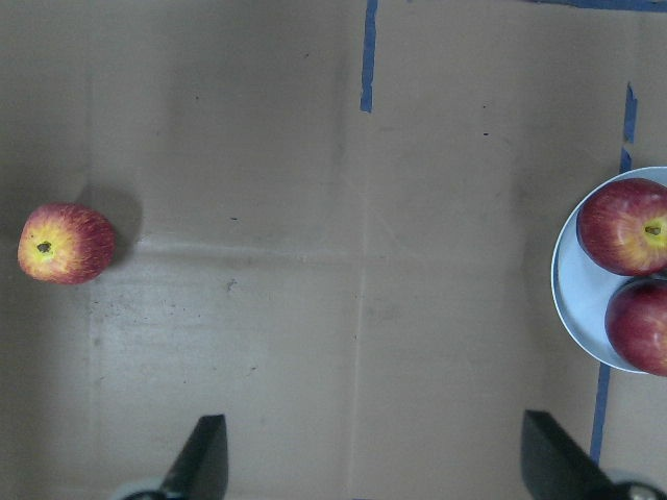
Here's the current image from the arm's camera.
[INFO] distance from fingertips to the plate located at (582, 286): 14in
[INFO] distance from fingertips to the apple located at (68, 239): 13in
